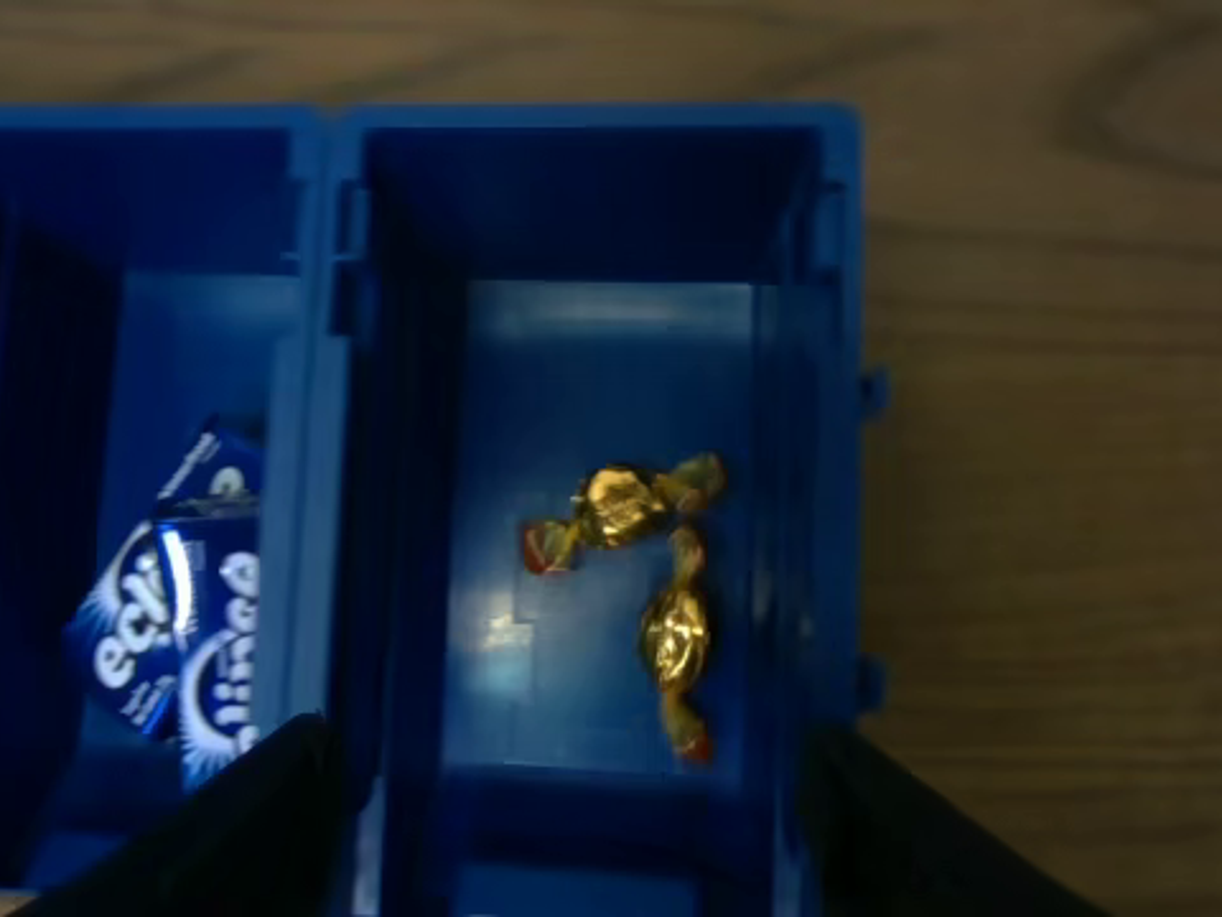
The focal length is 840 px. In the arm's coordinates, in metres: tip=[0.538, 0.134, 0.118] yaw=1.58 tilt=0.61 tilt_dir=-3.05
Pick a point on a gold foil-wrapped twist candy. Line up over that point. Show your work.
Gold foil-wrapped twist candy: at (627, 500)
Spot straight below the gripper: (614, 633)
Gap right in the image ~ 0.003 m
Gap up in the image ~ 0.035 m
Image right, in the arm's axes = (cos(yaw), sin(yaw)) = (cos(1.58), sin(1.58)) = (-0.009, 1.000)
Image up, in the arm's axes = (-sin(yaw), cos(yaw)) = (-1.000, -0.009)
Move = gap right * image right + gap up * image up = 0.003 * (-0.009, 1.000) + 0.035 * (-1.000, -0.009) = (-0.035, 0.003) m
New position = tip + move = (0.538, 0.134) + (-0.035, 0.003) = (0.503, 0.137) m
Distance to move = sqrt((-0.035)**2 + 0.003**2) = 0.035 m
Lined up before the move (within 0.02 m)? 0.035 >= 0.02, so no
